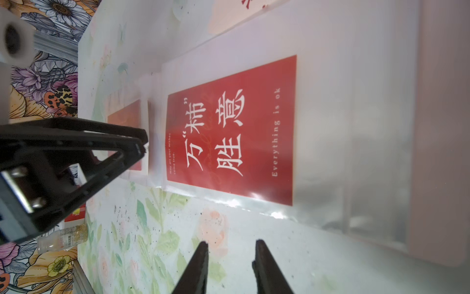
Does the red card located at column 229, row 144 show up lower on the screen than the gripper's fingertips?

no

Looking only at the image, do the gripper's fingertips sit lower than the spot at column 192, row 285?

no

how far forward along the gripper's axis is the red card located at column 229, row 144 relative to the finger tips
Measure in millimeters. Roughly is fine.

70 mm

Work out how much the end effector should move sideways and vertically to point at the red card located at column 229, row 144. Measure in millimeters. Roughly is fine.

3 mm left; 30 mm up

